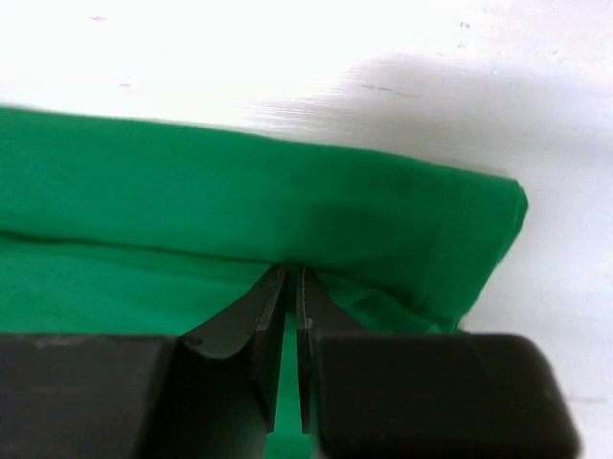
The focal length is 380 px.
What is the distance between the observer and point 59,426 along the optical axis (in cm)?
3.0

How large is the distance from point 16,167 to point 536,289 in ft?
0.691

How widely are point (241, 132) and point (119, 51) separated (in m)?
0.050

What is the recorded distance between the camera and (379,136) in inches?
5.07

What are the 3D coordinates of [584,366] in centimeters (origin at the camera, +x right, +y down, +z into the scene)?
(12.0, 5.7, 16.0)

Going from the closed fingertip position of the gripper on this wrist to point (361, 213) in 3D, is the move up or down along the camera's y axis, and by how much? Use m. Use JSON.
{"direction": "up", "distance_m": 0.024}

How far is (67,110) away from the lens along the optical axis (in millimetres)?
142

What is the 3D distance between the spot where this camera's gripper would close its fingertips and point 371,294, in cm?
3.2

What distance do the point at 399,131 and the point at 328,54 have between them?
3.4cm

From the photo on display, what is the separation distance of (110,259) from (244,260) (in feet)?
0.197

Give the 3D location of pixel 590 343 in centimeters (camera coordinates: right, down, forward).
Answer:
(11.8, 4.5, 15.4)

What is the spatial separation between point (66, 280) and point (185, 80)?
105 millimetres

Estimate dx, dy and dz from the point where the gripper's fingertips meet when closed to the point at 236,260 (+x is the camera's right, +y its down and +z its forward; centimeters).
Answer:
(-2.2, -0.6, 0.3)

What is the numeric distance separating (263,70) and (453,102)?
63mm

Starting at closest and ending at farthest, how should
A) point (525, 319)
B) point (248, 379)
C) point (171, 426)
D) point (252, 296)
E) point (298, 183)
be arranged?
point (171, 426)
point (248, 379)
point (252, 296)
point (298, 183)
point (525, 319)

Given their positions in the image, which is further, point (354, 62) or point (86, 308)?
point (86, 308)

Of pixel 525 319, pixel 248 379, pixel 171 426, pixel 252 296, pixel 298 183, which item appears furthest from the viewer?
pixel 525 319

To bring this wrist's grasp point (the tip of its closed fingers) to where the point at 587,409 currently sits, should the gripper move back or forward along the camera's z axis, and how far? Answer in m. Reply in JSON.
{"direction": "forward", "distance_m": 0.022}

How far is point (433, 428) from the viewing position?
0.030m

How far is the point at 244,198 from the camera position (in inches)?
5.50

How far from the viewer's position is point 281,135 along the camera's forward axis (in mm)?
134

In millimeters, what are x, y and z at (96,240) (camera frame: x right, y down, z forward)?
(-89, 2, 158)

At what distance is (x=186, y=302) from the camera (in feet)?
0.536

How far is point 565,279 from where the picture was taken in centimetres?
14.3

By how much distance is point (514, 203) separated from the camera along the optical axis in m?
0.124
